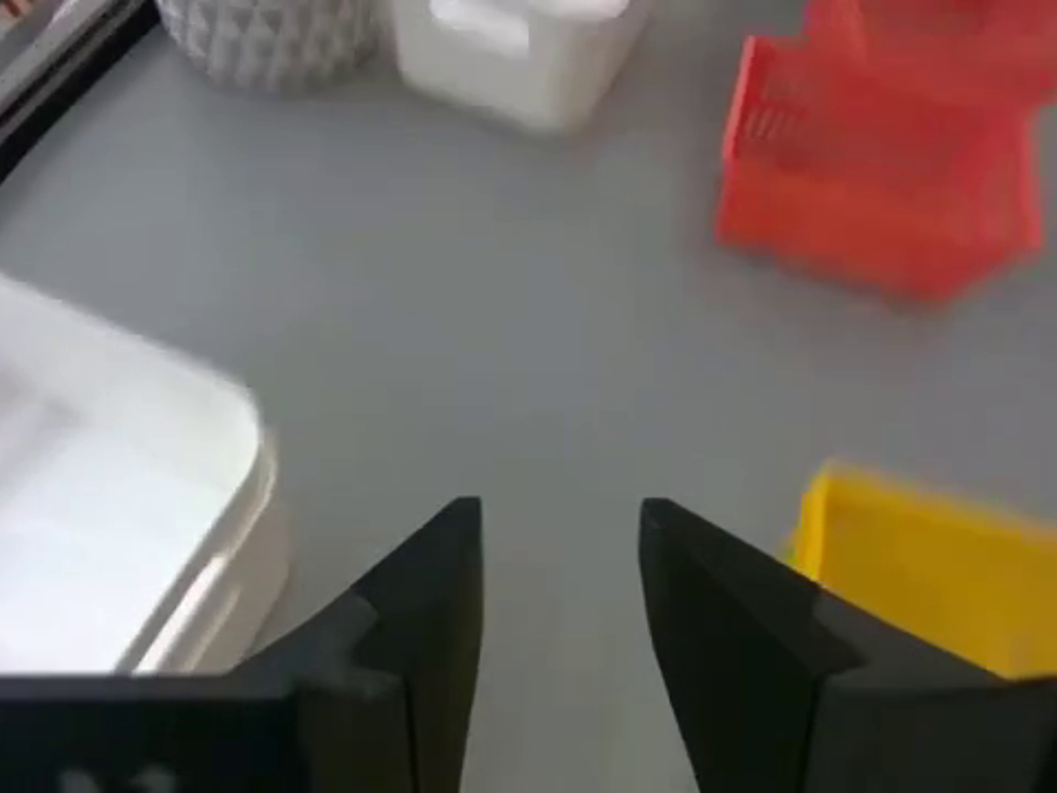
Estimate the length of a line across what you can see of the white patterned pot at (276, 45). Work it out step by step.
True size ≈ 11.2 cm
Edge pixels: (181, 46), (375, 46)
Size in pixels = 375 - 181 = 194 px
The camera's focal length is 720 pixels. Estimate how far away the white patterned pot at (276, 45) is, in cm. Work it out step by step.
Distance from the camera = focal length × true size / size in pixels = 720 × 11.2 / 194 = 41.6 cm
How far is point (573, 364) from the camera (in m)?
0.367
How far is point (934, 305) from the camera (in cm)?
39.1
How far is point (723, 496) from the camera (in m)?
0.339
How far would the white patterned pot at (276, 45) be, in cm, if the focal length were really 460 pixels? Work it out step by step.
Distance from the camera = focal length × true size / size in pixels = 460 × 11.2 / 194 = 26.6 cm
